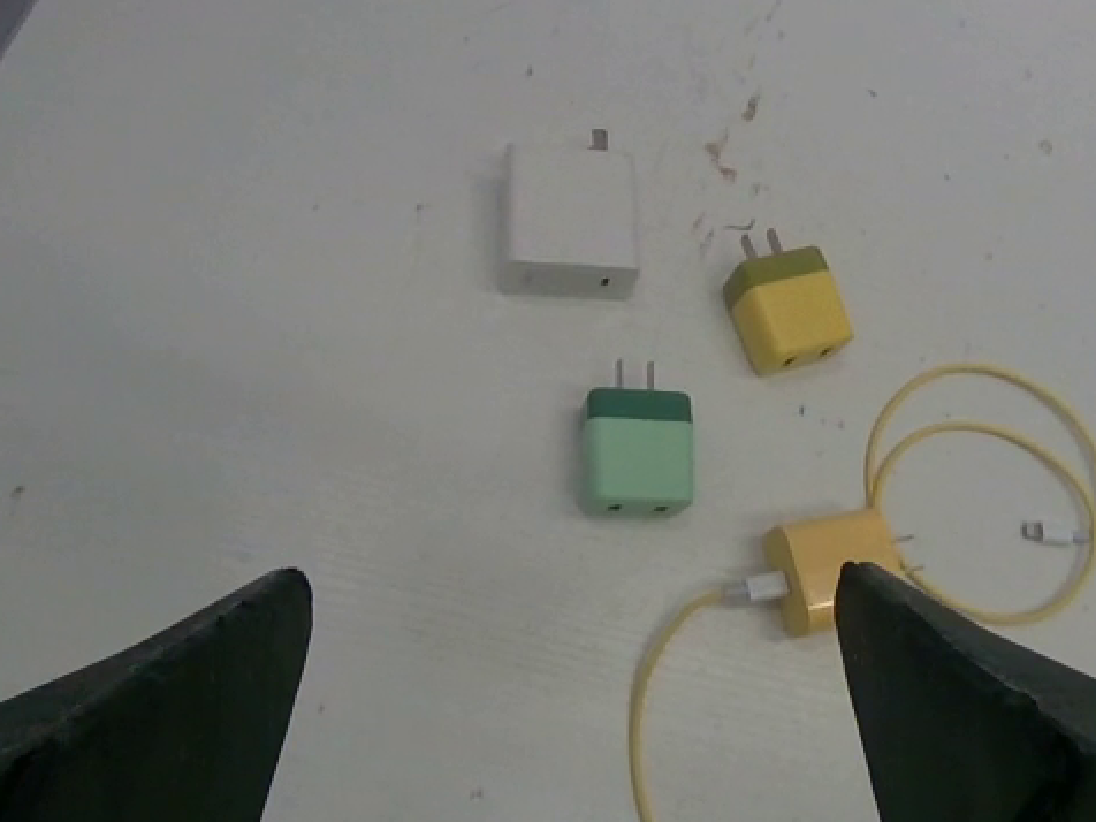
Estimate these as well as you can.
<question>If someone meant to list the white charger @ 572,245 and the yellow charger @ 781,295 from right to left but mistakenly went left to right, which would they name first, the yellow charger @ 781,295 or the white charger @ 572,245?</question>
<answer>the white charger</answer>
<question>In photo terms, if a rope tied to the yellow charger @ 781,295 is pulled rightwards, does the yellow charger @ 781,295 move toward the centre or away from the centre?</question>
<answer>away from the centre</answer>
